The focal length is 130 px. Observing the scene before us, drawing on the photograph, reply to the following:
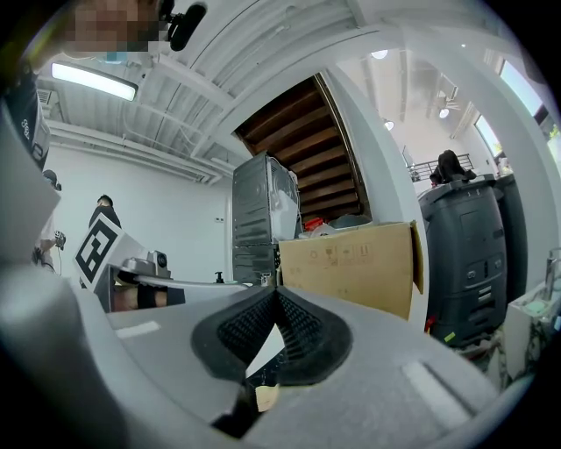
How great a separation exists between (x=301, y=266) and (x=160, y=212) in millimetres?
2500

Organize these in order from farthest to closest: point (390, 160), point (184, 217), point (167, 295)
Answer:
point (184, 217) > point (390, 160) > point (167, 295)

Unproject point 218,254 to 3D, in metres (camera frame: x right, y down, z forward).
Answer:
(-1.244, 0.684, 2.523)

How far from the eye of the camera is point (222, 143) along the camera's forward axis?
169.3 centimetres

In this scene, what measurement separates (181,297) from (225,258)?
2.849m

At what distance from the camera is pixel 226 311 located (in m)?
0.060

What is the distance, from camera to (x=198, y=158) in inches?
70.27

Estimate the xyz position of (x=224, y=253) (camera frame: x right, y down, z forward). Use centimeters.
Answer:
(-115.1, 68.6, 262.4)

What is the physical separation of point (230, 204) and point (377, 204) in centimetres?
280.4

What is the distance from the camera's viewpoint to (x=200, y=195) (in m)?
2.430

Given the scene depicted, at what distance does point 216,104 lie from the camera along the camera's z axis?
1.248 m

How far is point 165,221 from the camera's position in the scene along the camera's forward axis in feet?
6.055

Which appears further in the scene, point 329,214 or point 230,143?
point 329,214

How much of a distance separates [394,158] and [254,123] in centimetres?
172.3

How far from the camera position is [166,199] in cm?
191.5

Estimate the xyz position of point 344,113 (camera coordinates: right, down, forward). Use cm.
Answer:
(82.5, -138.1, 131.9)

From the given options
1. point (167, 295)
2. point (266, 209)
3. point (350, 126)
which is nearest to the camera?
point (167, 295)

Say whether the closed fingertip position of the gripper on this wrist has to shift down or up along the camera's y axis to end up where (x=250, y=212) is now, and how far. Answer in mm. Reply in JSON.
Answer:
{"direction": "up", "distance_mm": 126}

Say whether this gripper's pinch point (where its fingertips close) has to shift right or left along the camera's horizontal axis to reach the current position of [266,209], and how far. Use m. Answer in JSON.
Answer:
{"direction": "left", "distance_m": 0.098}

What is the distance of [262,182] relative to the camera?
1.073 metres

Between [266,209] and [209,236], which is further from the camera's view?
[209,236]

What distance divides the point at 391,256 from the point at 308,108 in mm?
1732

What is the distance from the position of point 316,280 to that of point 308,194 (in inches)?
77.00

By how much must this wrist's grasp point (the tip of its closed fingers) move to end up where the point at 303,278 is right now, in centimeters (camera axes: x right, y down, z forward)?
(10.5, 17.9, 40.1)

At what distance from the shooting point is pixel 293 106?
4.101ft

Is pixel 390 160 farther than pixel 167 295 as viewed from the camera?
Yes

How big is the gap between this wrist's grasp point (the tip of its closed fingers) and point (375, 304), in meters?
0.477
